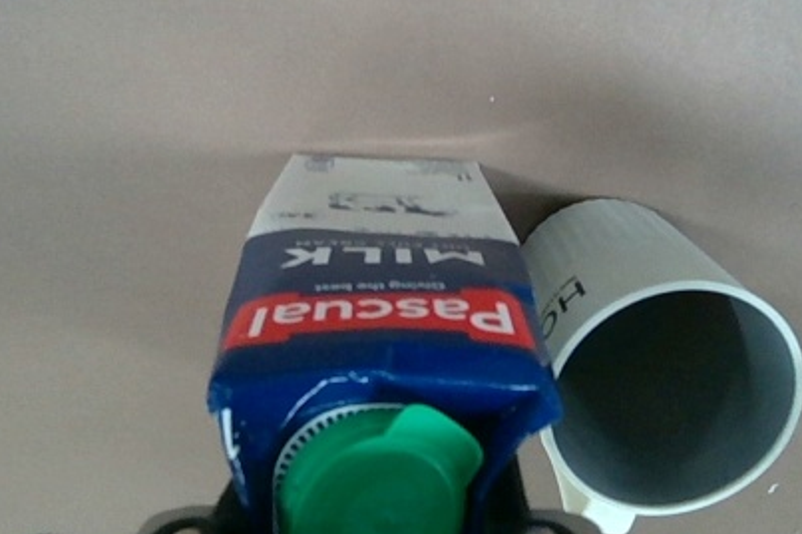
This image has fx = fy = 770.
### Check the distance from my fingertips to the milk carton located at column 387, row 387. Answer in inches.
2.2 in

